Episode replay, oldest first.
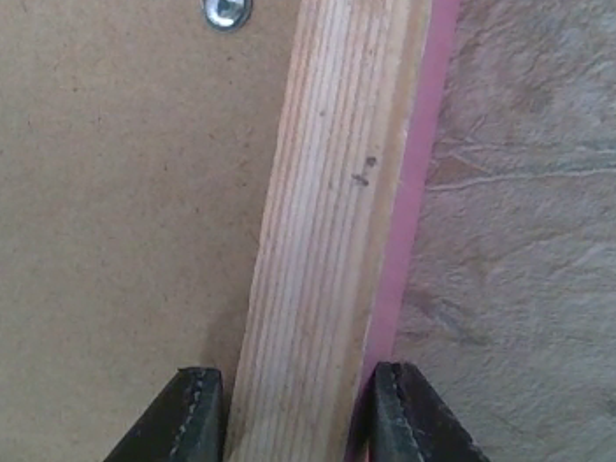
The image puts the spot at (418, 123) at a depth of 3.3 inches.
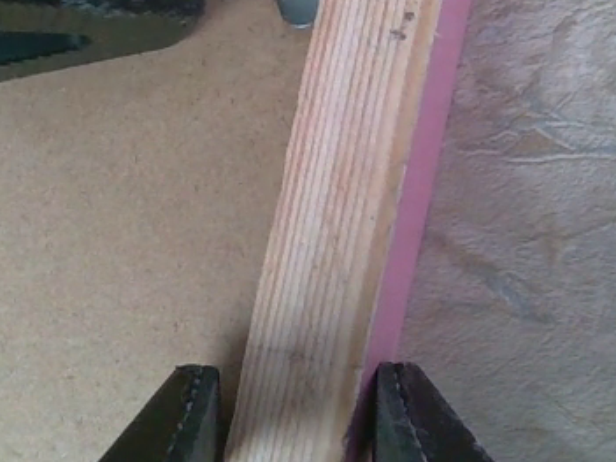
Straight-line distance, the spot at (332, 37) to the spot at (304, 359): 1.5 inches.
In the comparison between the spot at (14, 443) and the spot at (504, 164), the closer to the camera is the spot at (504, 164).
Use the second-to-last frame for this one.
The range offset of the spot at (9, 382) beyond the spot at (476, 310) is 1.1 inches.
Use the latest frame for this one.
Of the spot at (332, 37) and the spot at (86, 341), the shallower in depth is the spot at (332, 37).
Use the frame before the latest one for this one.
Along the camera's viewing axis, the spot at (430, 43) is 3.2 inches out.
